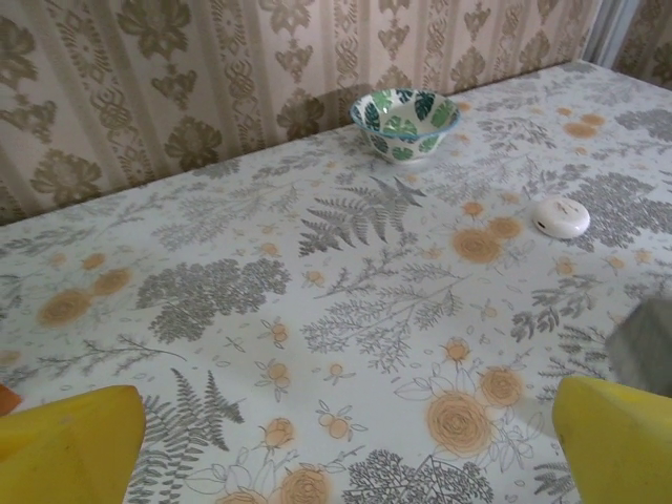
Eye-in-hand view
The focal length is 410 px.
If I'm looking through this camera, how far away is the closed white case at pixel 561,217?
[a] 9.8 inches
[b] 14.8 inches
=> b
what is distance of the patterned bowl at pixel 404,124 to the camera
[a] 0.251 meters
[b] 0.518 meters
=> b
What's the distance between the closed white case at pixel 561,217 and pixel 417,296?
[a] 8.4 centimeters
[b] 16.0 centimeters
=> b
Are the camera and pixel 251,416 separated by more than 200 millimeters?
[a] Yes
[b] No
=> a
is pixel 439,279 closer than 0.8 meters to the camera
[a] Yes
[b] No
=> a
